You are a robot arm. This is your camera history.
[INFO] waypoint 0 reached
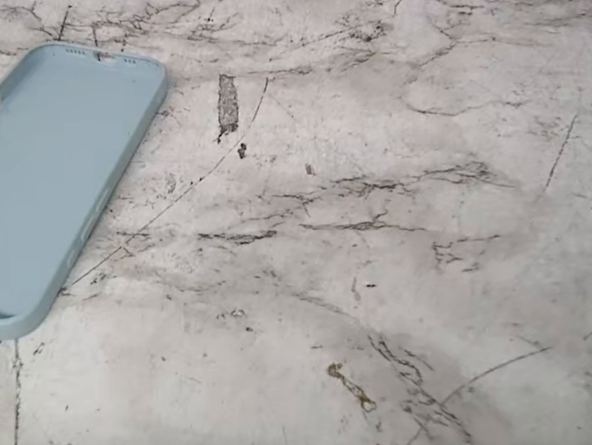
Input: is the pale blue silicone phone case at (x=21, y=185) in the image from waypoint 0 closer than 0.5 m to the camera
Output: yes
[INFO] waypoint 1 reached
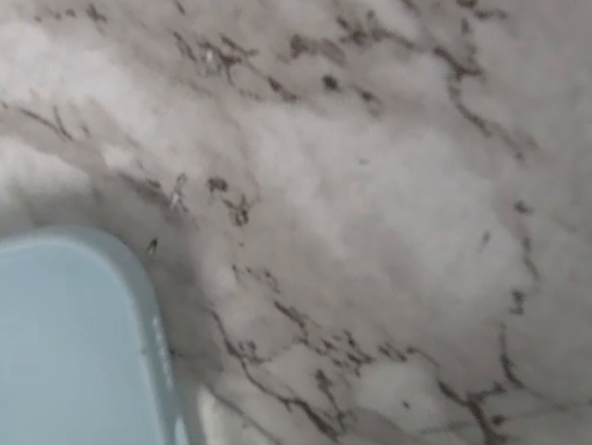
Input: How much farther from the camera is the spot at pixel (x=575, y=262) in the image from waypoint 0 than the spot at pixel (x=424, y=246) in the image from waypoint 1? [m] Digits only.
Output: 0.142
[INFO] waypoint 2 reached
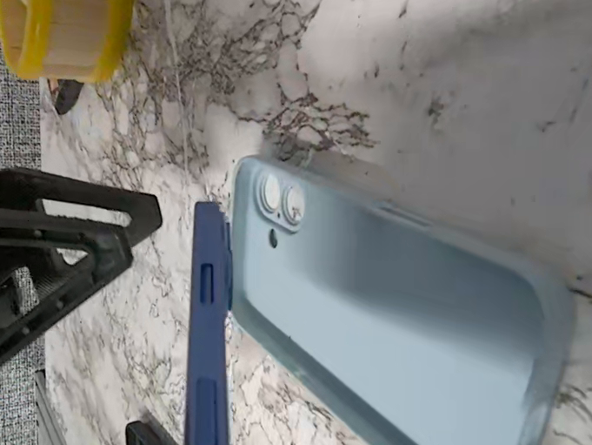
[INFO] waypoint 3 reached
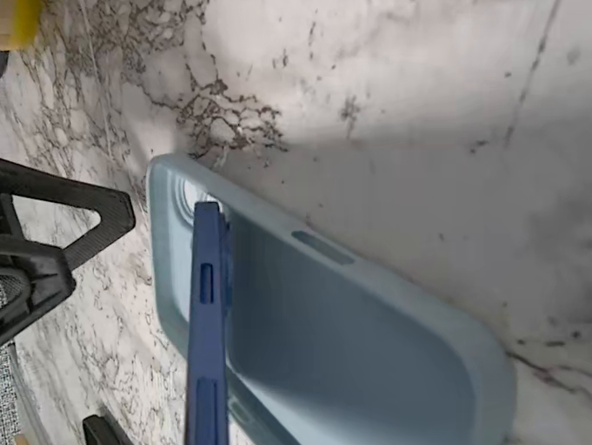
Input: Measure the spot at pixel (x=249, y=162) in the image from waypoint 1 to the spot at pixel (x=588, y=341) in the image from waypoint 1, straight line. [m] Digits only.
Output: 0.055
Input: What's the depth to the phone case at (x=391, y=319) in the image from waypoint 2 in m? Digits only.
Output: 0.201
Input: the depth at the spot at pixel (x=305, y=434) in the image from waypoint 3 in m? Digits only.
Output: 0.175
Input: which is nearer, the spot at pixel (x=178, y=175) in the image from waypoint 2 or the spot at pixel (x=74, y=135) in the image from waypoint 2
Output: spot at pixel (x=178, y=175) in the image from waypoint 2
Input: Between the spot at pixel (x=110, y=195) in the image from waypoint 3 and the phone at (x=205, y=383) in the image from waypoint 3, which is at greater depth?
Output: spot at pixel (x=110, y=195) in the image from waypoint 3
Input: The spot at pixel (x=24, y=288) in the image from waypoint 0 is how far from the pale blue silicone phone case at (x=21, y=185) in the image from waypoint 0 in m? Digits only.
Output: 0.052
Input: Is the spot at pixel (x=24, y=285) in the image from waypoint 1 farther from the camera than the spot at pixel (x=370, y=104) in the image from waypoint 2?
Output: no
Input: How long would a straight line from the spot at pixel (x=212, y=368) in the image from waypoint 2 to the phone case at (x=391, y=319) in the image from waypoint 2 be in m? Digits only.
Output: 0.104
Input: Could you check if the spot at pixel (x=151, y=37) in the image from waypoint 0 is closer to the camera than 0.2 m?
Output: no
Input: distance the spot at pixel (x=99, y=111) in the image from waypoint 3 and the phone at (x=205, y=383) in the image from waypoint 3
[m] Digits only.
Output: 0.215
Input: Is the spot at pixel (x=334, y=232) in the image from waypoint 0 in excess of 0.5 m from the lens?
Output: no
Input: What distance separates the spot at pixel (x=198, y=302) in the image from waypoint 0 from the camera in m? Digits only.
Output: 0.205
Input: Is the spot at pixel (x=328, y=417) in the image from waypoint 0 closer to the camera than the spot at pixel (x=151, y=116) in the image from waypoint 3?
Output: yes
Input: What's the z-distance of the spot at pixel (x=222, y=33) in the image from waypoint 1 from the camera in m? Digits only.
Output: 0.087
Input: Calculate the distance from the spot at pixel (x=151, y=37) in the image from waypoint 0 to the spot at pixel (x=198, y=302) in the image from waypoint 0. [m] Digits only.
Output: 0.162
